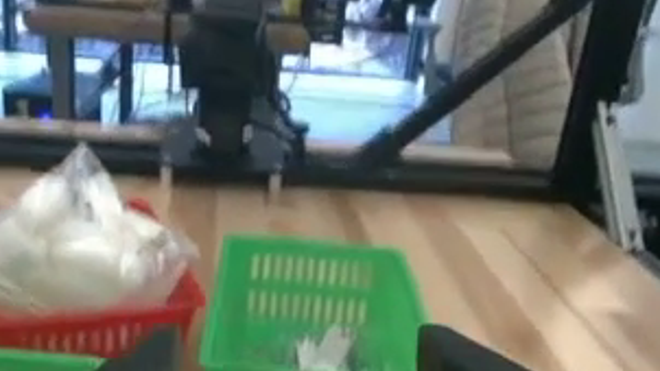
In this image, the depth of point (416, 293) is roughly 40cm.
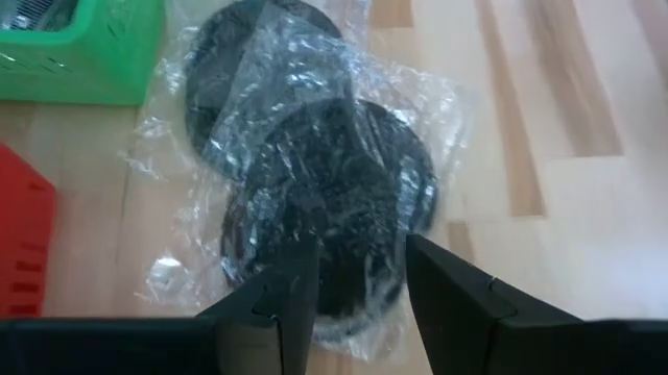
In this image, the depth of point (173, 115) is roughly 15cm.
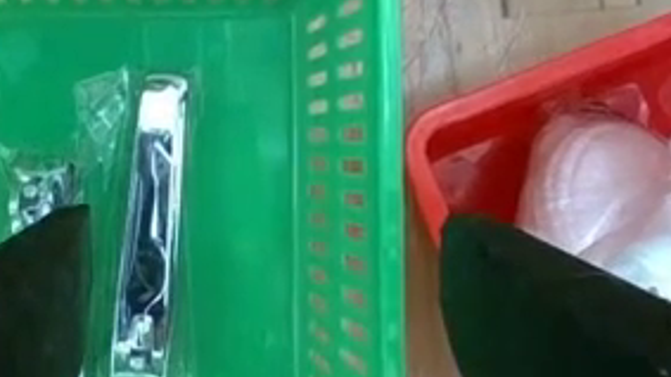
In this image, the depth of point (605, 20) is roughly 22cm.
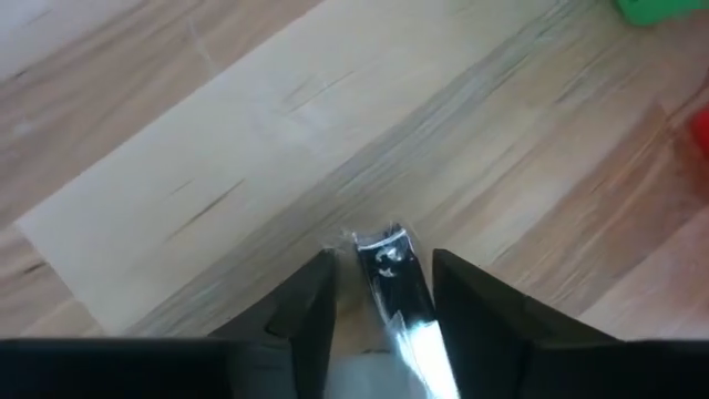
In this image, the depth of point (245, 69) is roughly 10cm.
